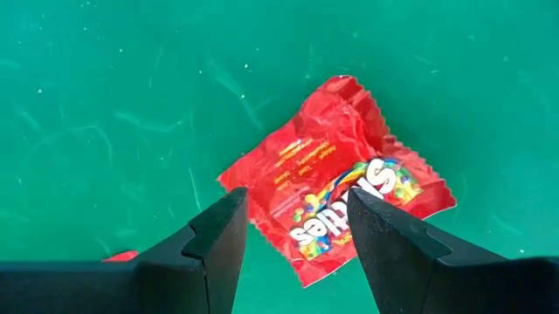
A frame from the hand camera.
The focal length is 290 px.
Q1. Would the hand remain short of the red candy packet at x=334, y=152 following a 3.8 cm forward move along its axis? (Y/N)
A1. N.

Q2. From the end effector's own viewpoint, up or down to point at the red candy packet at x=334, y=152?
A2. Up.

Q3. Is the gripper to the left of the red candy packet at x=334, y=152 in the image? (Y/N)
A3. Y.

